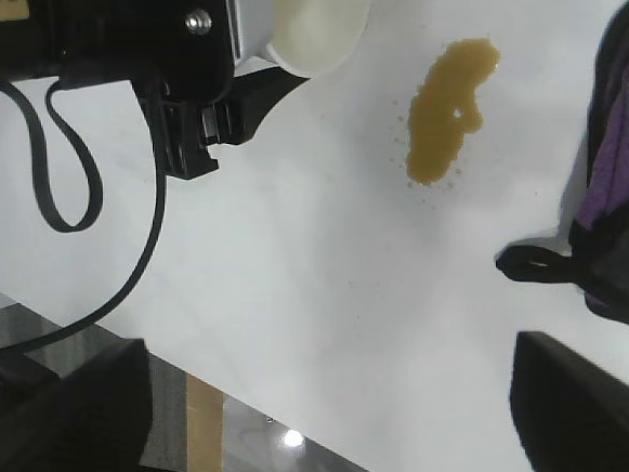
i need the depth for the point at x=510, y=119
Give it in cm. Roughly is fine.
I'd estimate 27 cm.
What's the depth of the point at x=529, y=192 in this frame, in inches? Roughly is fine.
It's about 11 in away.
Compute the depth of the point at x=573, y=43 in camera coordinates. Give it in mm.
It's 251 mm away.
